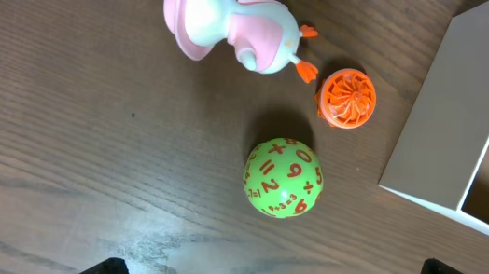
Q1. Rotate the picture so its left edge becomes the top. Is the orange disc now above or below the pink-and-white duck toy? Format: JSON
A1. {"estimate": "below"}

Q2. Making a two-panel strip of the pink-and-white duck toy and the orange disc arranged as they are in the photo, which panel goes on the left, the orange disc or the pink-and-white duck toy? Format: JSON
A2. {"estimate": "the pink-and-white duck toy"}

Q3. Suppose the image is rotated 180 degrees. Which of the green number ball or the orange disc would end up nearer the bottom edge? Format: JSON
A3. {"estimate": "the orange disc"}

